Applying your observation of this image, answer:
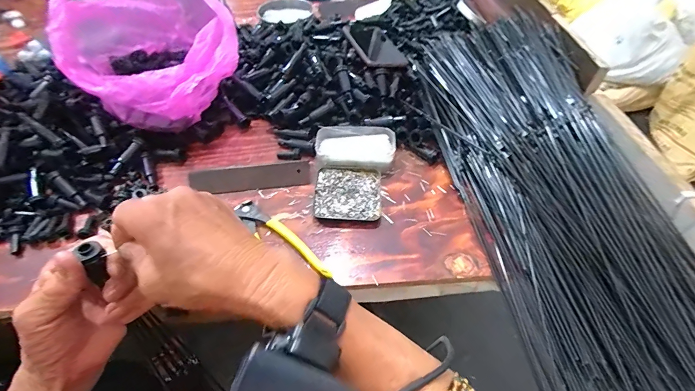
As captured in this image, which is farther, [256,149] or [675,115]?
[675,115]

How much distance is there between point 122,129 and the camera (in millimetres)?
542

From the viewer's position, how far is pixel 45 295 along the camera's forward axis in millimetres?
245

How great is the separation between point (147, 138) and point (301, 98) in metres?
0.25

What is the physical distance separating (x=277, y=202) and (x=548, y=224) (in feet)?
1.18

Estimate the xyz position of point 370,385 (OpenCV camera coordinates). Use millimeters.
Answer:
(15, 121, 224)

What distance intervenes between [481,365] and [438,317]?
0.17 meters

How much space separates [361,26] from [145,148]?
461mm

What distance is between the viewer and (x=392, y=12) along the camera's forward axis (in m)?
0.76

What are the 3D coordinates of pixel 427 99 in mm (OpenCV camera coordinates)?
(134, -160, 585)

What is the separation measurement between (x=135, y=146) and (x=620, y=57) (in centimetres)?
177.7

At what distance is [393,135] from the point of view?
1.771ft

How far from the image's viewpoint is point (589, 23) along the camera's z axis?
4.930 ft

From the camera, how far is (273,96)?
0.60 meters

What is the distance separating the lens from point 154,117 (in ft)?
1.73

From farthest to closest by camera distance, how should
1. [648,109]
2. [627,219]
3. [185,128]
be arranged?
[648,109]
[185,128]
[627,219]

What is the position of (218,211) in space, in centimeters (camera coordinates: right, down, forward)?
(-9.0, 1.1, 24.6)

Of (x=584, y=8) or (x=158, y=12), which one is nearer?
(x=158, y=12)

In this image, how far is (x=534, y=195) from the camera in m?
0.46

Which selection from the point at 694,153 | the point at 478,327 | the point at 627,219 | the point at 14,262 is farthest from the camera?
the point at 694,153

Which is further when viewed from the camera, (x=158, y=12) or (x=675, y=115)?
(x=675, y=115)

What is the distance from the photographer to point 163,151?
0.55m

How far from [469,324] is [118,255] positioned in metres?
1.01
